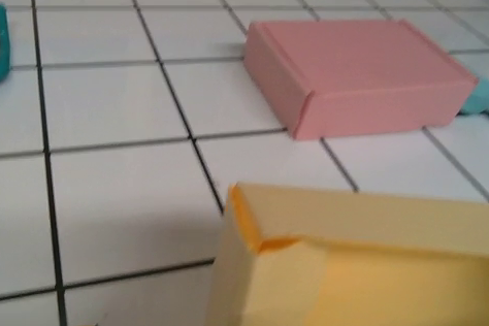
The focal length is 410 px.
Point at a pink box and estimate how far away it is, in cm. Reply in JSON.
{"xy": [366, 76], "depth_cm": 29.9}
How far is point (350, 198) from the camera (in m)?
0.134
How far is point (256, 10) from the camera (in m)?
0.444
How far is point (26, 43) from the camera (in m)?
0.345
